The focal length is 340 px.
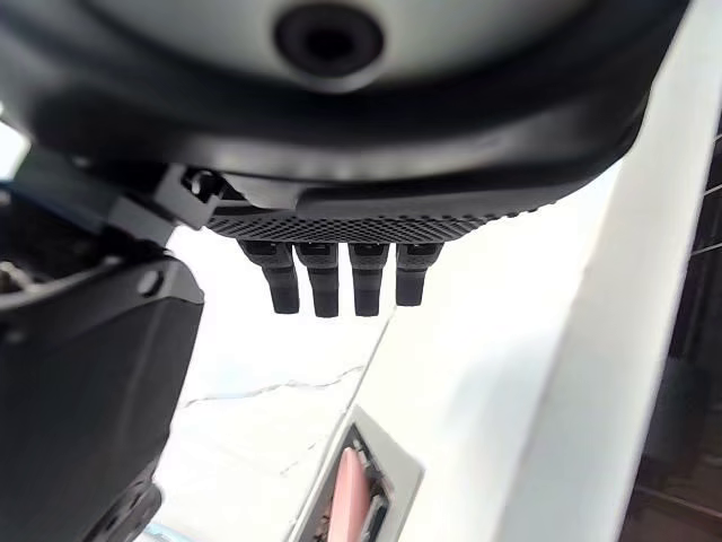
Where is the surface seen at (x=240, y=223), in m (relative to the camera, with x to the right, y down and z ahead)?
(-0.033, -0.017, 0.094)

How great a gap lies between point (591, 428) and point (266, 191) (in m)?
0.193

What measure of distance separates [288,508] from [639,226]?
648mm

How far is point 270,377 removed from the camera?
2.020 ft

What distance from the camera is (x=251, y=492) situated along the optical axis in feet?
1.948

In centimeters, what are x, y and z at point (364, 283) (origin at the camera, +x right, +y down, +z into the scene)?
(0.3, 0.0, 17.0)

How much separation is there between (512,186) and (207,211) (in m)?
0.062

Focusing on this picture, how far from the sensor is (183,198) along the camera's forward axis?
0.067 m

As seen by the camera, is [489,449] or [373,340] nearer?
[489,449]

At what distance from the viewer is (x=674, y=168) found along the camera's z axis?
8.04 inches

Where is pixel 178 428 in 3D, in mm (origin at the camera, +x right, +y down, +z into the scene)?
(-319, 253, 600)

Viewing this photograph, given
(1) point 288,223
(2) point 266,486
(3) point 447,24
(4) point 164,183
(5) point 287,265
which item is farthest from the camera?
(2) point 266,486

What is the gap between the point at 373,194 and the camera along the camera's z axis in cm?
6.4

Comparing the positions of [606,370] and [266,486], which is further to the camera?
[266,486]

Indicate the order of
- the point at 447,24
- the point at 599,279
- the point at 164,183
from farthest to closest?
the point at 599,279 > the point at 164,183 > the point at 447,24

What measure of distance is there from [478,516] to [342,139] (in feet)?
0.630

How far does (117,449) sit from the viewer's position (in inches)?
2.72

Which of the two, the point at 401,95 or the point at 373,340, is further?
the point at 373,340

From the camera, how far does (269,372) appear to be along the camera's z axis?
61.7cm

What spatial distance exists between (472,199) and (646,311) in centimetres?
18.6

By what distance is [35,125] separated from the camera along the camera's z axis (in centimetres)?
4.7

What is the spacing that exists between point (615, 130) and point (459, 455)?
0.628 ft

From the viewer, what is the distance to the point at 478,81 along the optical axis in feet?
0.147
